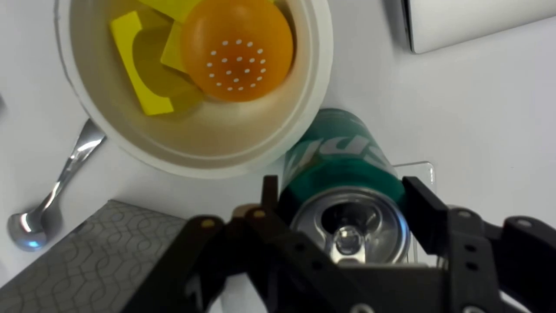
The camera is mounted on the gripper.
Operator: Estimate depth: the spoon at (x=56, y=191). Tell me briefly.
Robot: Around 10.9 inches.
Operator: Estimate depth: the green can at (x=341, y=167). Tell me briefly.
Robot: Around 5.5 inches.
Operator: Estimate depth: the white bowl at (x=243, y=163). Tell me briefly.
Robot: Around 7.5 inches.
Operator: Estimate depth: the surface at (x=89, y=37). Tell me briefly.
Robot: Around 7.2 inches.
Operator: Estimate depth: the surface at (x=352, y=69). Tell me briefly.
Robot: Around 9.1 inches.
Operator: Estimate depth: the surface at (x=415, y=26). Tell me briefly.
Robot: Around 8.0 inches.
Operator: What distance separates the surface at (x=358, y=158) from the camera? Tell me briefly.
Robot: 5.7 inches from the camera.
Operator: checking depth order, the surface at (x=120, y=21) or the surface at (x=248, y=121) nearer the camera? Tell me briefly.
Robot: The surface at (x=120, y=21) is closer to the camera.
